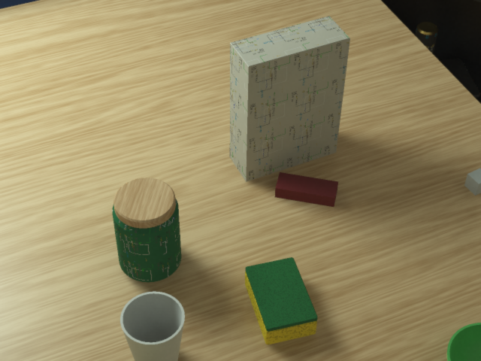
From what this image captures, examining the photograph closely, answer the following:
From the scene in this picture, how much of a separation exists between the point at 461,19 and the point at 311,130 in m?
1.054

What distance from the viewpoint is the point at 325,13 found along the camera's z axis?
5.385 feet

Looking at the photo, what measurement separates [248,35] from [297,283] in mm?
606

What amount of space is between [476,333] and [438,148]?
375 mm

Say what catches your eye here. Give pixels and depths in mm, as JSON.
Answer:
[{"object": "sponge", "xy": [280, 301], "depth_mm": 1119}, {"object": "jar", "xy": [147, 229], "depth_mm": 1106}]

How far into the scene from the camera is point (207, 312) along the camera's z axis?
115.0cm

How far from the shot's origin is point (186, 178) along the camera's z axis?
4.350 feet

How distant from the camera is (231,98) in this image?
126.5cm

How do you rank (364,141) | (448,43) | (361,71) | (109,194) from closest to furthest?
(109,194) < (364,141) < (361,71) < (448,43)

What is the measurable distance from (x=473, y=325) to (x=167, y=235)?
40.8 cm

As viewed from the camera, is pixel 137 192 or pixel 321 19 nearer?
pixel 137 192

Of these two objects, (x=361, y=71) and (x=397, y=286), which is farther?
(x=361, y=71)

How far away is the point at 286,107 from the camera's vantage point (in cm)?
124.9

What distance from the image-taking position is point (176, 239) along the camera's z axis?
1155mm

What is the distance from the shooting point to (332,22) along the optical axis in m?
1.238

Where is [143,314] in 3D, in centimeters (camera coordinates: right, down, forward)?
(-12.2, 16.8, 107.8)

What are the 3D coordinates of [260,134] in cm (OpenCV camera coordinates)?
(2.9, -6.8, 126.3)

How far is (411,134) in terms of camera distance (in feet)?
4.599
